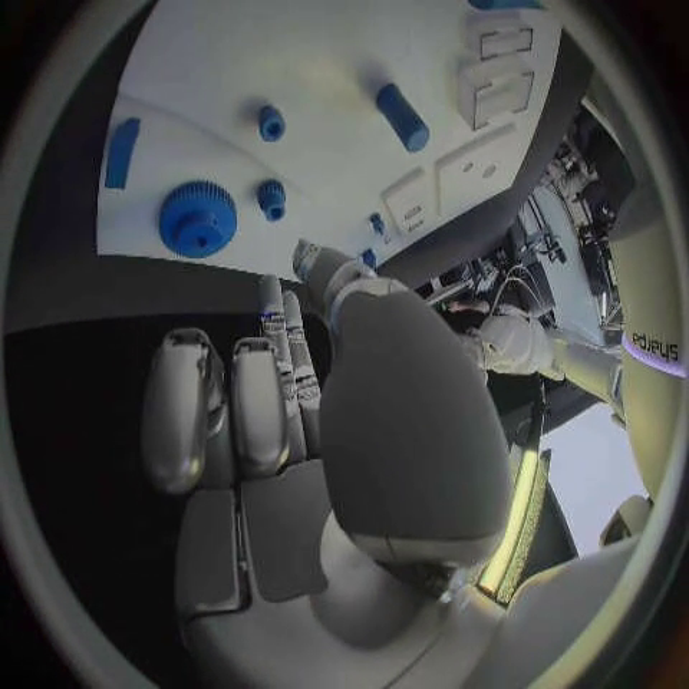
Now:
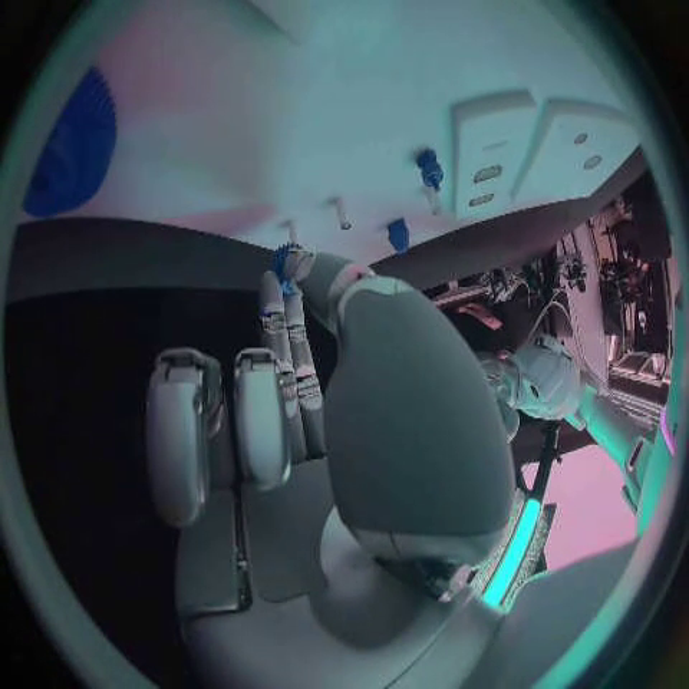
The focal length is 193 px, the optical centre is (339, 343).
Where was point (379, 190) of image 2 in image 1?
[352, 238]
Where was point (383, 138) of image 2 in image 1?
[350, 217]
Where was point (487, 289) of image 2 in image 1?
[469, 282]
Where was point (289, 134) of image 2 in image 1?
[307, 226]
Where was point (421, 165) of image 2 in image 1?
[373, 221]
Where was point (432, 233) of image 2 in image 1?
[393, 252]
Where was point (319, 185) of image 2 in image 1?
[320, 244]
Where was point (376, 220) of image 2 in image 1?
[354, 254]
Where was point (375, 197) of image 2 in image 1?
[350, 242]
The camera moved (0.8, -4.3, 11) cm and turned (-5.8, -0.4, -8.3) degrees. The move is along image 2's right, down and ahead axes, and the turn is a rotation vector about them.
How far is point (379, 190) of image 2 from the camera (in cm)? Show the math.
In image 1: (352, 238)
Lens distortion: too large to triangulate
Depth by eye ≈ 12.6 cm
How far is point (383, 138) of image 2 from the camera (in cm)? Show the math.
In image 1: (350, 217)
Lens distortion: too large to triangulate
Depth by eye ≈ 8.3 cm
